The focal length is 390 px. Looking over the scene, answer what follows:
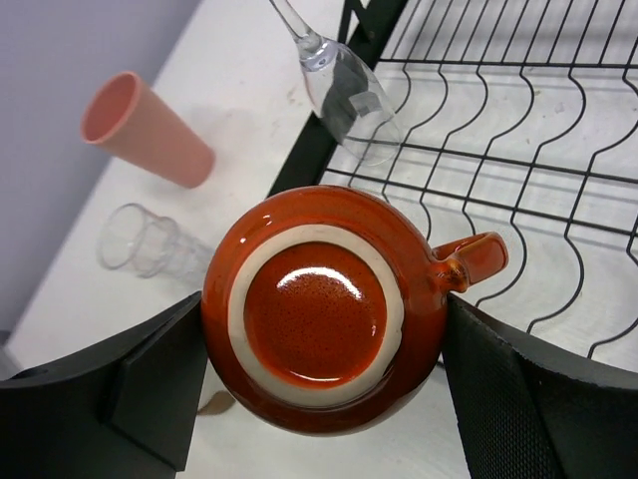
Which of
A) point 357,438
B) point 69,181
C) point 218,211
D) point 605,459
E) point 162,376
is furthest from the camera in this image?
point 69,181

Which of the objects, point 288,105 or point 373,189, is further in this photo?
point 288,105

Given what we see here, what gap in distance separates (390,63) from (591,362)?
372 millimetres

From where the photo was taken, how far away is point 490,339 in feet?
0.319

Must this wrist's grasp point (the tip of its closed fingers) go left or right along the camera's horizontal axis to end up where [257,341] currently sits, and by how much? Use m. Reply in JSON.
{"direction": "left", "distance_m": 0.019}

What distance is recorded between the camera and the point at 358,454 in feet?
0.972

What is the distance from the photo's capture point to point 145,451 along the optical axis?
0.299ft

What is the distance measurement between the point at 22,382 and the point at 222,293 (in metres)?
0.062

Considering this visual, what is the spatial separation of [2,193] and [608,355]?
0.714 metres

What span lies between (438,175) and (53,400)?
0.315 m

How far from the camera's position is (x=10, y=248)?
0.570 m

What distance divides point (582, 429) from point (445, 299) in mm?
67

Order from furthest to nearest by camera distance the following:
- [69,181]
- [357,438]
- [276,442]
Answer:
1. [69,181]
2. [276,442]
3. [357,438]

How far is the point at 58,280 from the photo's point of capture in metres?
0.565

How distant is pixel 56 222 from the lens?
0.608m

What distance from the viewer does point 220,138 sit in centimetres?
50.4

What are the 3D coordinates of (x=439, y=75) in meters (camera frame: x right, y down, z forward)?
(0.105, -0.159, 0.363)

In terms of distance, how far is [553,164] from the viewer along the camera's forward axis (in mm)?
293

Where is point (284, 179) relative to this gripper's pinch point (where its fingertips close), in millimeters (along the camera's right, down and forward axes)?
(-35, -75, 186)

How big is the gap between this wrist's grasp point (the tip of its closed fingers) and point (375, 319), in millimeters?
39

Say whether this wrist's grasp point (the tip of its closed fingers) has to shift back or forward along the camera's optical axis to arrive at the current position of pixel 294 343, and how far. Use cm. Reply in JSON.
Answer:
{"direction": "back", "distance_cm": 3.4}

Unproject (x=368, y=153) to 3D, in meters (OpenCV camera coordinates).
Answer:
(0.037, -0.083, 0.353)

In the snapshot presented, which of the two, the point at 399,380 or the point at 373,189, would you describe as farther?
the point at 373,189

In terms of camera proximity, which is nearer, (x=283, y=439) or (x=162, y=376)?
(x=162, y=376)

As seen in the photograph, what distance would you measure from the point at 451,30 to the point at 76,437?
0.426 m

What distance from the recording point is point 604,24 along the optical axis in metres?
0.315

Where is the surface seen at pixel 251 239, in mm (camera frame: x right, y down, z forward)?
(-23, -2, 121)
